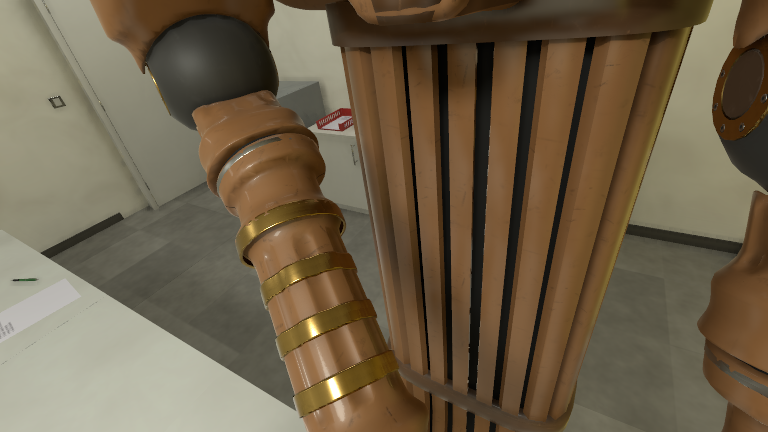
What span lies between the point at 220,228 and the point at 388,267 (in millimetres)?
2919

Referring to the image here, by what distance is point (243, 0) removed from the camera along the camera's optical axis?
0.335 meters

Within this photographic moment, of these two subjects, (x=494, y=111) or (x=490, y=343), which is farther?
(x=490, y=343)

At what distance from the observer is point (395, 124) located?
0.417m

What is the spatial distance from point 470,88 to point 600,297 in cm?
32.0

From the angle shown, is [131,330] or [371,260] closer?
[131,330]

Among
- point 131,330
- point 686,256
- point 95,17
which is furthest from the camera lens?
point 95,17

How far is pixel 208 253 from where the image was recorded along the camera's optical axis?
2.810 meters

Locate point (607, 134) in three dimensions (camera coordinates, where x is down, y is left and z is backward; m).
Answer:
(-0.075, -0.205, -0.319)

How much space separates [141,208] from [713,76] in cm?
461.6

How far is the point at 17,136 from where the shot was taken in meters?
2.726

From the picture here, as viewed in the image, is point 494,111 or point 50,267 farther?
point 50,267

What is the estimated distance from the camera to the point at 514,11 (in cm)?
29.1

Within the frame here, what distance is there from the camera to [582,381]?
161.0 cm

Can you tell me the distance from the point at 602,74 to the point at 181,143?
413.7cm

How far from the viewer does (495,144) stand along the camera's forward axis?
0.367 meters

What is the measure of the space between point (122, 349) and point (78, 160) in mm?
2849

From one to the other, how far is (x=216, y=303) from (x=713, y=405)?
8.708ft

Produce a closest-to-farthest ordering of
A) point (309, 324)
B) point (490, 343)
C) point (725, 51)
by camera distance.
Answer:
point (309, 324) < point (490, 343) < point (725, 51)

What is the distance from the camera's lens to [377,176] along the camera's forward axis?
0.483 meters

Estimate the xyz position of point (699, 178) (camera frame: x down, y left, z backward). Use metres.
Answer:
(-0.220, -1.849, -2.040)

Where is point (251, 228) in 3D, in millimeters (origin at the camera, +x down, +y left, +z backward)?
(10, 102, -268)

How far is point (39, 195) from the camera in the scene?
2903 mm
